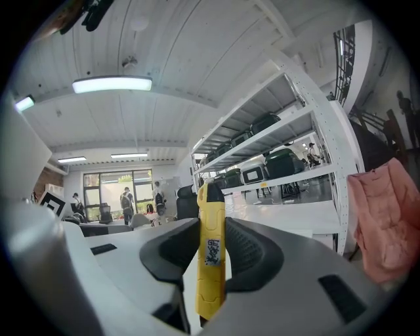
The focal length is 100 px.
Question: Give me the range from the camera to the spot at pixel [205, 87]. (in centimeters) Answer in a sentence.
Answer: Relative to the camera, the spot at pixel [205, 87] sits at a depth of 175 cm.

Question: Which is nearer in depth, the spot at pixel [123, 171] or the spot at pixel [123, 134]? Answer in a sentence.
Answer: Between the spot at pixel [123, 171] and the spot at pixel [123, 134], the lens is nearest to the spot at pixel [123, 134].

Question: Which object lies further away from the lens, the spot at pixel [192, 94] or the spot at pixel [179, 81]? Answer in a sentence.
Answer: Of the two, the spot at pixel [192, 94] and the spot at pixel [179, 81], the farther is the spot at pixel [192, 94].

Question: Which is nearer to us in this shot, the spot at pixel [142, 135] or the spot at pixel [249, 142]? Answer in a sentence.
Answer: In the depth comparison of the spot at pixel [142, 135] and the spot at pixel [249, 142], the closer one is the spot at pixel [249, 142].

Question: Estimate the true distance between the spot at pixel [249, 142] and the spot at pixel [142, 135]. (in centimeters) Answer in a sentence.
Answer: The estimated distance from the spot at pixel [142, 135] to the spot at pixel [249, 142] is 331 cm.

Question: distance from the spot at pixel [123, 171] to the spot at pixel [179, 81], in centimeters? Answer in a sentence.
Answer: The real-world distance between the spot at pixel [123, 171] and the spot at pixel [179, 81] is approximately 494 cm.

